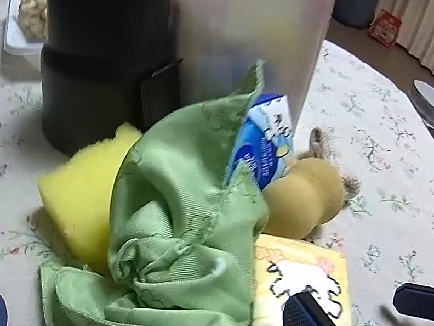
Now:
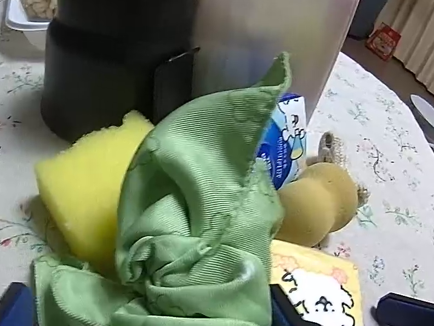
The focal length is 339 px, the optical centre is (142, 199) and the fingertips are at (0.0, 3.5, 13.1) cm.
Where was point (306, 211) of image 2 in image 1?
[290, 205]
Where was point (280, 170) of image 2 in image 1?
[266, 168]
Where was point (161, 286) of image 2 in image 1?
[146, 282]
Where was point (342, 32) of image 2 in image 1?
[320, 31]
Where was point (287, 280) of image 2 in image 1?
[272, 271]
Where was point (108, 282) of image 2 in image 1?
[105, 281]
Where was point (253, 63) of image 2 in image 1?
[234, 70]
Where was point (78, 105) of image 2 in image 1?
[74, 122]
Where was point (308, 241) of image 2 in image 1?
[295, 233]
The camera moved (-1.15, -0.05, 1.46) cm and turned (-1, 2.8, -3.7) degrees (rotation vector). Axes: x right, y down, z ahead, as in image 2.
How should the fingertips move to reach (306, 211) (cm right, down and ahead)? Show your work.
In image 1: (290, 205)
Lens distortion: noticeable, but triangulation still works here
Without the rotation = (290, 205) rotated by (1, -2.8, 3.7) degrees = (270, 208)
Parallax in x = 270 - 306 = -36 px
Pixels from centre = 270 - 142 = 128 px
Depth = (focal length * move right - pixels from centre * move ahead) / parallax = (339 * (-1.15) - 128 * 1.46) / (-36) = (-389.85 - 186.88) / (-36) = -576.73 / (-36) = 16.0 cm
Right of the camera ~ 8.4 cm
Down from the camera ~ 0.6 cm
Offset = (right, down, depth) - fingertips = (8.4, 0.6, 16.0) - (0.0, 3.5, 13.1) = (8.4, -2.9, 2.9) cm
Between the fingers? no
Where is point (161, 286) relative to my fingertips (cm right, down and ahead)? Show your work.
In image 1: (146, 282)
Lens distortion: small
Without the rotation = (146, 282) rotated by (1, -2.8, 3.7) degrees = (124, 275)
Parallax in x = 124 - 161 = -37 px
Pixels from centre = 124 - 142 = -18 px
Depth = (focal length * move right - pixels from centre * move ahead) / parallax = (339 * (-1.15) - (-18) * 1.46) / (-37) = (-389.85 - (-26.28)) / (-37) = -363.57 / (-37) = 9.8 cm
Right of the camera = (x - centre x) * depth / focal length = (161 - 142) * 9.8 / 339 = 0.5 cm
Down from the camera = (y - centre y) * depth / focal length = (286 - 199) * 9.8 / 339 = 2.5 cm
Offset = (right, down, depth) - fingertips = (0.5, 2.5, 9.8) - (0.0, 3.5, 13.1) = (0.5, -1.0, -3.3) cm
Between the fingers? maybe
